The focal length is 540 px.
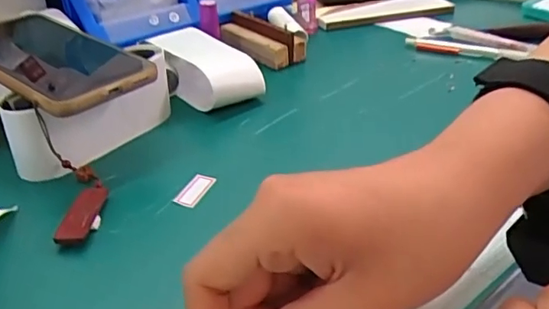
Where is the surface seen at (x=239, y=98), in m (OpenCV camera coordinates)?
(-0.030, -0.048, 0.457)

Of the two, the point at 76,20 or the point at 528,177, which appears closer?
the point at 528,177

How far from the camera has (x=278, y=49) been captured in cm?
50.5

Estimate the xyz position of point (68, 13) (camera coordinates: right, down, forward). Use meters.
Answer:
(-0.187, -0.128, 0.486)

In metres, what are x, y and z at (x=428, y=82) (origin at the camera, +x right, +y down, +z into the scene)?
(0.141, -0.066, 0.489)

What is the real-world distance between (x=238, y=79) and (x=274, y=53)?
0.072m

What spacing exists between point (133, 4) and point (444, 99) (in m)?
0.303

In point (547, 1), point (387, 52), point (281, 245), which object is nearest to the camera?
point (281, 245)

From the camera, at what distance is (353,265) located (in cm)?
20.5

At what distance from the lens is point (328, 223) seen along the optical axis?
7.87 inches

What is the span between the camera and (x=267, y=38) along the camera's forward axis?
0.517 meters

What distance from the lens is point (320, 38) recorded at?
566 mm

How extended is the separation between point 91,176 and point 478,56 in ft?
1.236

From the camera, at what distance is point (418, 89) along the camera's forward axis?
0.482 m

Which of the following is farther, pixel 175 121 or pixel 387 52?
pixel 387 52

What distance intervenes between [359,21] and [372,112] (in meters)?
0.169

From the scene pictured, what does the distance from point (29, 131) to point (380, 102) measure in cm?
28.8

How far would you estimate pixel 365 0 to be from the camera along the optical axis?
0.626 meters

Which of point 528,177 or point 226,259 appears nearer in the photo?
point 226,259

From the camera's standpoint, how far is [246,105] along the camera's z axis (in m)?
0.459

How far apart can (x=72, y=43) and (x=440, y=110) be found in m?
0.333

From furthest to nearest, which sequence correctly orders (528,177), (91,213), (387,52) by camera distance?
(387,52) > (91,213) > (528,177)

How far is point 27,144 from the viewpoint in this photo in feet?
1.154
